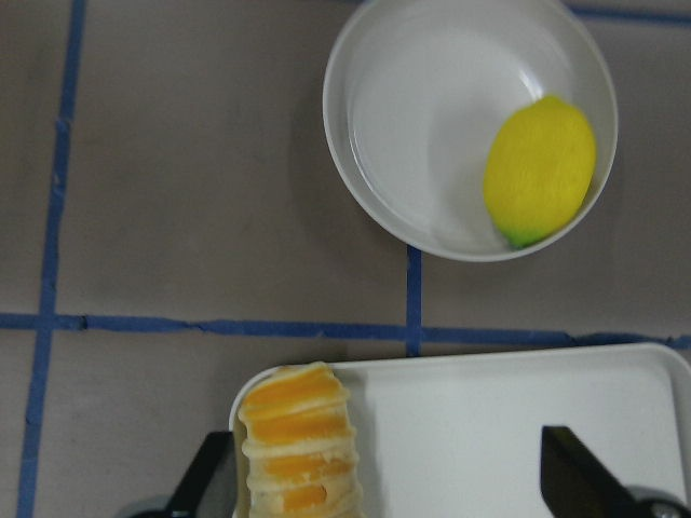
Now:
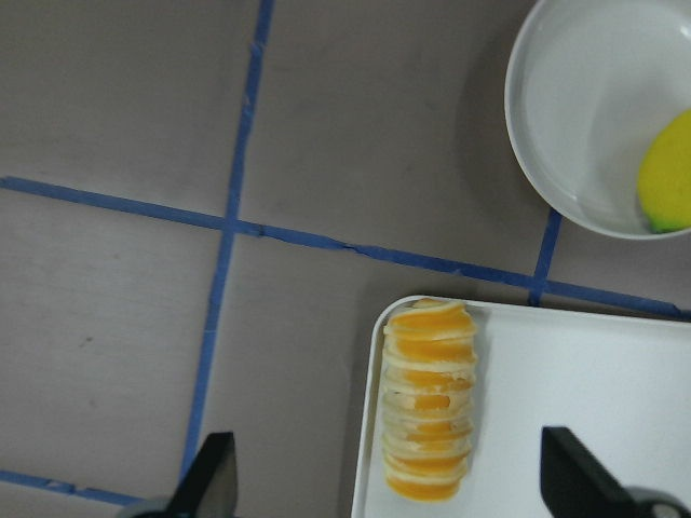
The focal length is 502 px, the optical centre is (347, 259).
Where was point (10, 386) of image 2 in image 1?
out of view
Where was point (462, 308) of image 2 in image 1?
[326, 370]
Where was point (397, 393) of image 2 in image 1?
[263, 495]
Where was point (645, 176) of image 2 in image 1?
[489, 194]
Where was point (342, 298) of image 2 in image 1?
[190, 388]
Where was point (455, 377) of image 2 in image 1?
[327, 458]
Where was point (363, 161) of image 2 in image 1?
[195, 227]
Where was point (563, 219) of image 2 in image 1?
[421, 256]
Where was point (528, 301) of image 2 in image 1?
[406, 354]
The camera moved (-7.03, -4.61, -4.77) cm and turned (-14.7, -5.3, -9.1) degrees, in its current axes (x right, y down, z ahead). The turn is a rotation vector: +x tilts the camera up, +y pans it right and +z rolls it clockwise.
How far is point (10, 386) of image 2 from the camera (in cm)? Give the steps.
In image 1: out of view, so can't triangulate
Estimated depth ≈ 39.8 cm
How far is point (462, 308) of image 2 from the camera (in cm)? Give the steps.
In image 1: (326, 370)
Lens distortion: small
Without the rotation = (326, 370) rotated by (14.7, 5.3, 9.1) degrees = (366, 239)
Parallax in x = 366 - 462 = -96 px
Pixels from centre = 366 - 347 = 19 px
Depth = (focal length × move right - pixels from centre × move ahead) / parallax = (502 × (-7.03) - 19 × (-4.77)) / (-96) = (-3529.06 - (-90.63)) / (-96) = -3438.43 / (-96) = 35.8 cm
